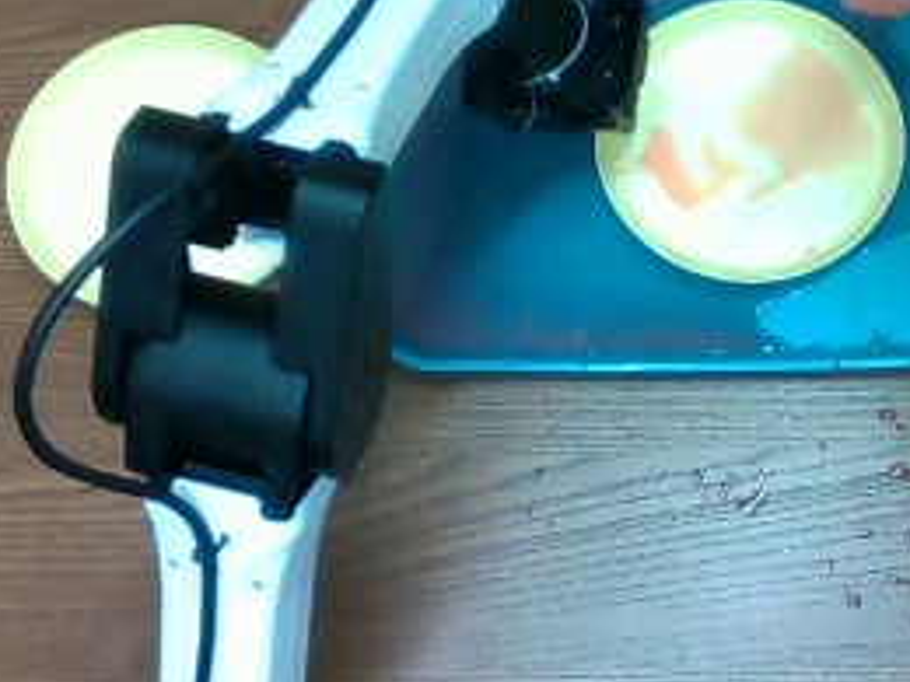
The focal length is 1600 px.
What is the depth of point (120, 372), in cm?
56.4
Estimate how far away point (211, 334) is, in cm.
56.4
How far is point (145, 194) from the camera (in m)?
0.545
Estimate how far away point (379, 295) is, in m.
0.571
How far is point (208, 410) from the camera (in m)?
0.563
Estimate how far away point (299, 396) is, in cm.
55.7
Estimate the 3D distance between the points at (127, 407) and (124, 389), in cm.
0.6
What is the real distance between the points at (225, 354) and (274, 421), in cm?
2.9
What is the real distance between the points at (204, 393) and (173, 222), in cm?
6.2
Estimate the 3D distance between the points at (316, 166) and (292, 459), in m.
0.106
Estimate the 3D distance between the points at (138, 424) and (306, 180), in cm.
11.5
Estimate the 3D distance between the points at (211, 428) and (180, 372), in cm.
2.3
